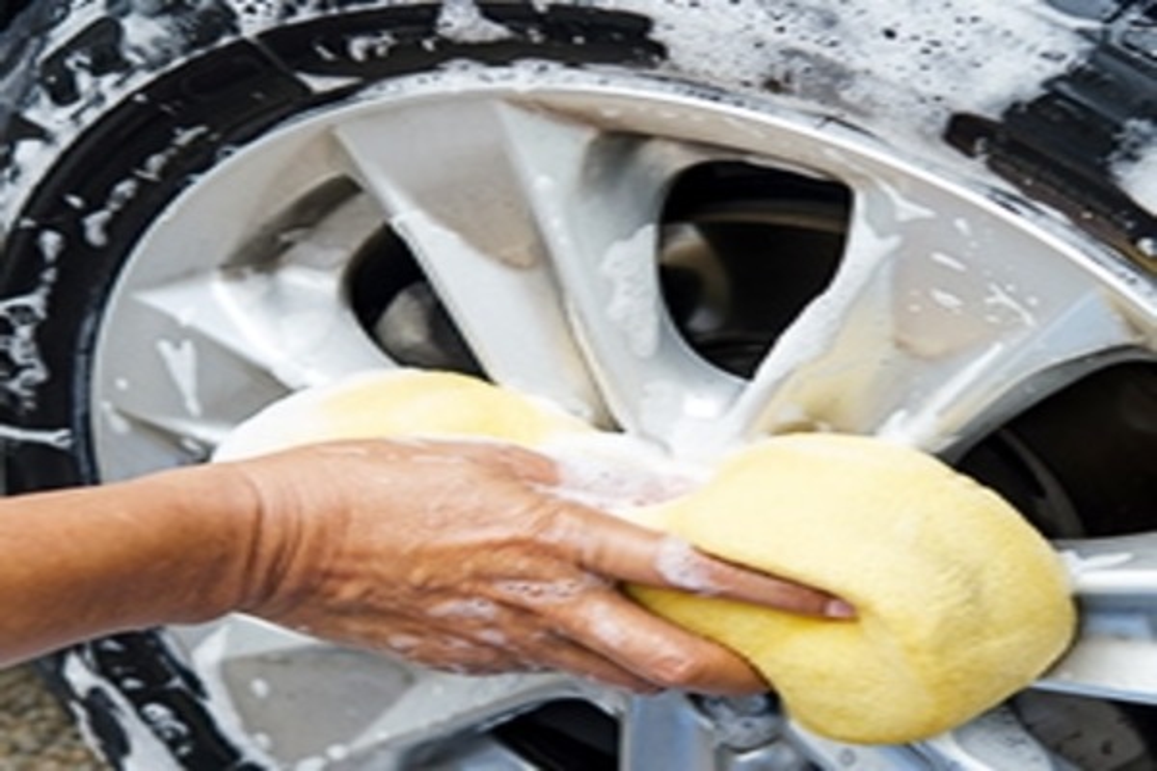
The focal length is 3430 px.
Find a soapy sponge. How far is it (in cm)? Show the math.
Location: (797, 527)
Endpoints: (299, 394), (1063, 648)
Apparent size = sqrt((1063 - 299)^2 + (648 - 394)^2) = 805 px
Real size ≈ 23.0 cm
Depth = focal length * real size / apparent size = 3430 * 23.0 / 805 = 98.0 cm
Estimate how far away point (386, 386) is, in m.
1.095
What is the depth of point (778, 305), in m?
1.104
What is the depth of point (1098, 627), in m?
0.992
